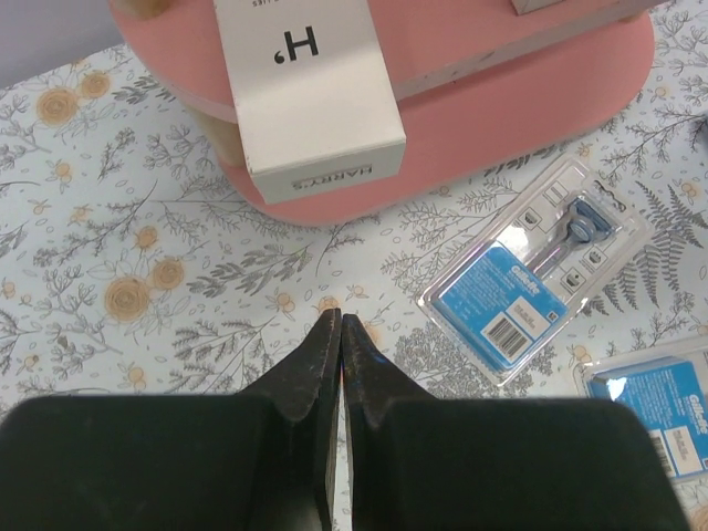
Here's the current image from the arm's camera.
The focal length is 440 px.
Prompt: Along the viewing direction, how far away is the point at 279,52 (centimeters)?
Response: About 15.6 centimeters from the camera.

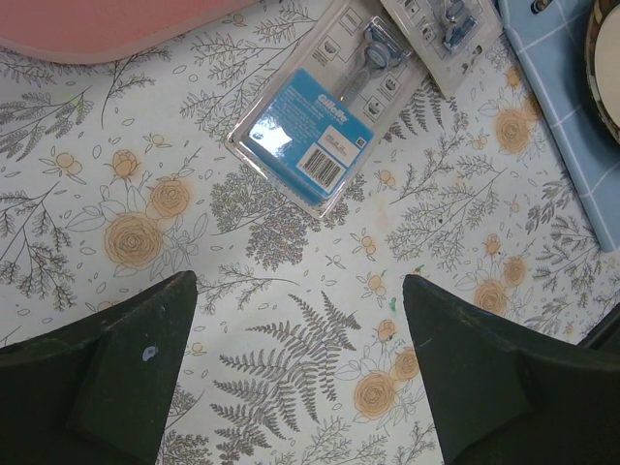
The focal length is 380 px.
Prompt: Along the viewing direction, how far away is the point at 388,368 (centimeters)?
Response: About 33.6 centimeters from the camera.

